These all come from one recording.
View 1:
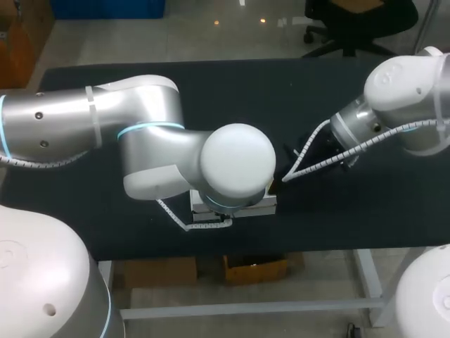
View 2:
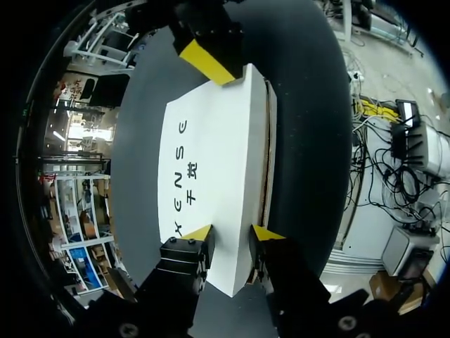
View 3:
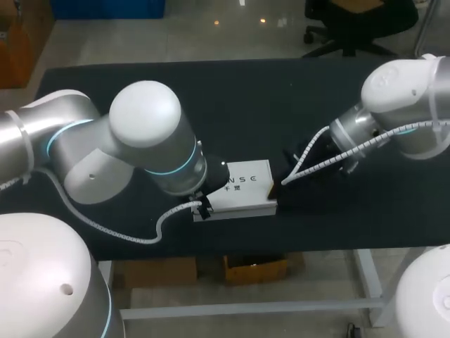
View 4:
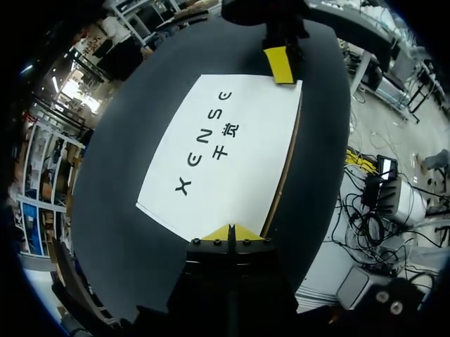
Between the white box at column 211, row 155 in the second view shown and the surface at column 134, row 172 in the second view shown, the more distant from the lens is the surface at column 134, row 172 in the second view shown.
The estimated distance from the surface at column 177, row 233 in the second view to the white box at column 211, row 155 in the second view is 0.099 m.
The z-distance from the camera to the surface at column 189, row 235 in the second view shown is 0.095 m.
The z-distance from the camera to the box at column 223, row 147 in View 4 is 0.157 m.
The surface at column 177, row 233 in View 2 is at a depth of 0.151 m.
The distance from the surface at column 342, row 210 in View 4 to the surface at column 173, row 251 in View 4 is 0.875 m.
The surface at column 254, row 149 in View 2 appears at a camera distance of 0.102 m.
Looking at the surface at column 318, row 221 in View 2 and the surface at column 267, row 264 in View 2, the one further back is the surface at column 318, row 221 in View 2.
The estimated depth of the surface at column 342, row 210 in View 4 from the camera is 0.657 m.
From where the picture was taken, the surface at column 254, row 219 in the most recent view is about 0.131 m away.
